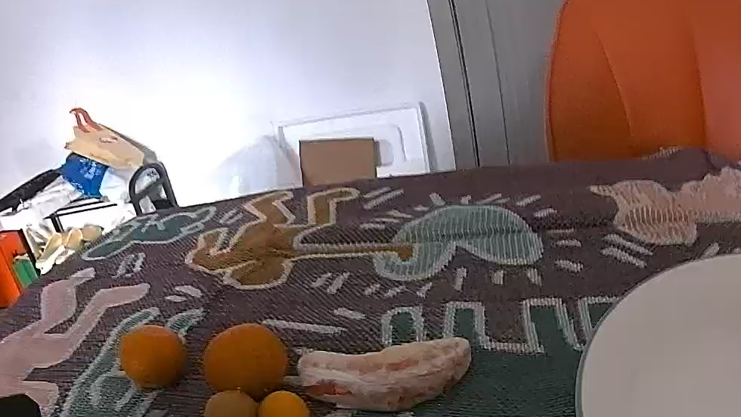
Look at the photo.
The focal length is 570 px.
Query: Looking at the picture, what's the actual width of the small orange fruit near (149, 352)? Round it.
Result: 4 cm
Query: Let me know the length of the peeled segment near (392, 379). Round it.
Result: 8 cm
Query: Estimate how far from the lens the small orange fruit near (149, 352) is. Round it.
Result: 30 cm
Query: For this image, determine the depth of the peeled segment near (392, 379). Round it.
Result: 25 cm
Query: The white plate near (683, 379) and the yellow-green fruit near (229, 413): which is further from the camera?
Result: the yellow-green fruit
